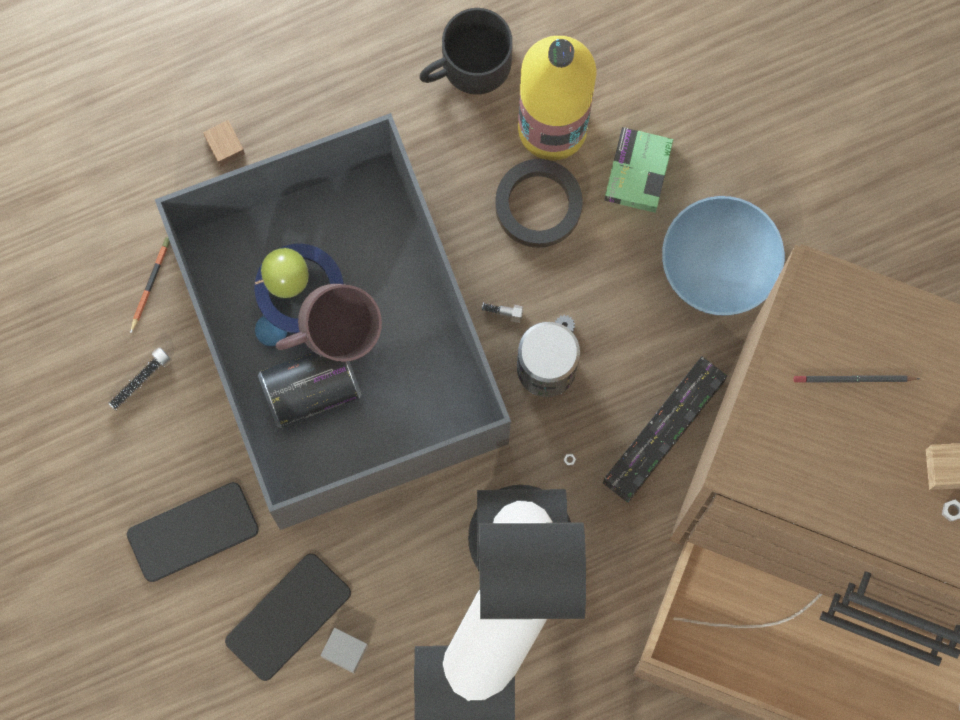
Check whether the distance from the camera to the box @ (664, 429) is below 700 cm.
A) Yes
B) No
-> A) Yes
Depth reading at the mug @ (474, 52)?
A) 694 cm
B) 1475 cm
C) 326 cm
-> C) 326 cm
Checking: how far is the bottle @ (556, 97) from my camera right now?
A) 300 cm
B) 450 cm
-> A) 300 cm
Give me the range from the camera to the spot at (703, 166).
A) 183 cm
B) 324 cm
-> B) 324 cm
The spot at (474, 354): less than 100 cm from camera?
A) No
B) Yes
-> A) No
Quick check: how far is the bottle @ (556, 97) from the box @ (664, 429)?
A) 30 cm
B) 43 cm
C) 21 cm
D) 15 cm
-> B) 43 cm
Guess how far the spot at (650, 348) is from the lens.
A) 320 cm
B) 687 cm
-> A) 320 cm
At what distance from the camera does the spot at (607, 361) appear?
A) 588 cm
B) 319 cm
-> B) 319 cm
